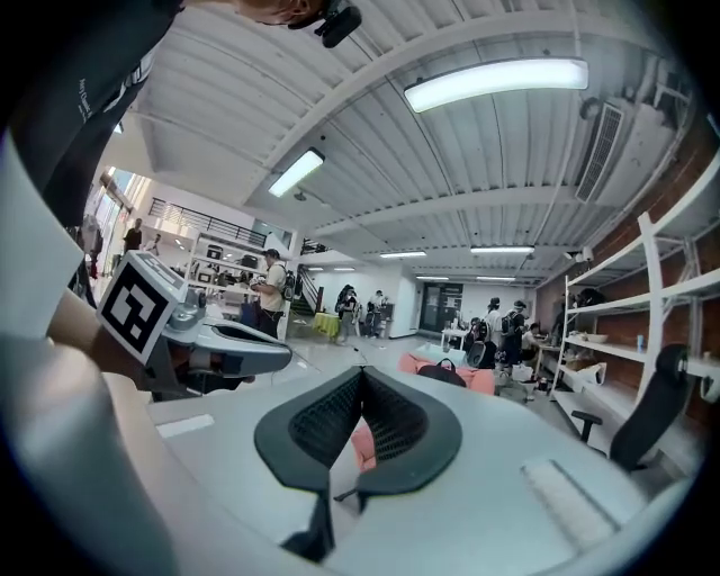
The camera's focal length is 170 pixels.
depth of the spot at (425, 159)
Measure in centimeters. 166.2 centimeters.
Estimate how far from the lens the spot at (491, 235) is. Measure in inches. 117.4 inches.
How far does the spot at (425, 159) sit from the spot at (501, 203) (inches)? 45.4 inches.
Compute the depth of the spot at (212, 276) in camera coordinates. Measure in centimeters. 237.9 centimeters.
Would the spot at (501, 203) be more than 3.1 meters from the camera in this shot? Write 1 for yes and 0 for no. 0
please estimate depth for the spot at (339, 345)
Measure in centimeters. 396.6 centimeters.
